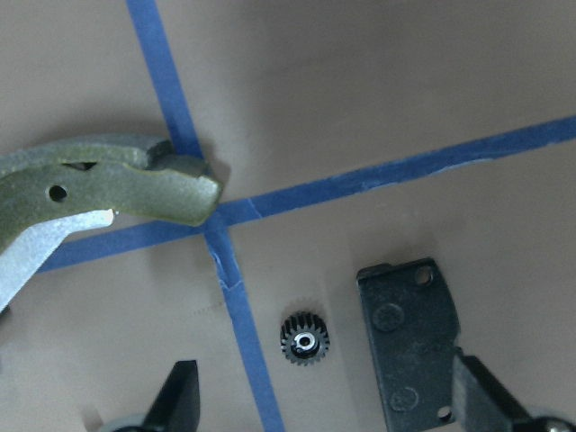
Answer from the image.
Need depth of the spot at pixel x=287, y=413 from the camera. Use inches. 8.1 in
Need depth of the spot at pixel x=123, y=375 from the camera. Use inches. 7.6 in
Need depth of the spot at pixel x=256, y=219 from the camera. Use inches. 6.9 in
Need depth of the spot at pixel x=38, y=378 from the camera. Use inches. 7.5 in
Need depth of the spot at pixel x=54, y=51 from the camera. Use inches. 5.9 in
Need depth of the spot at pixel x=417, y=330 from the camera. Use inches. 7.3 in
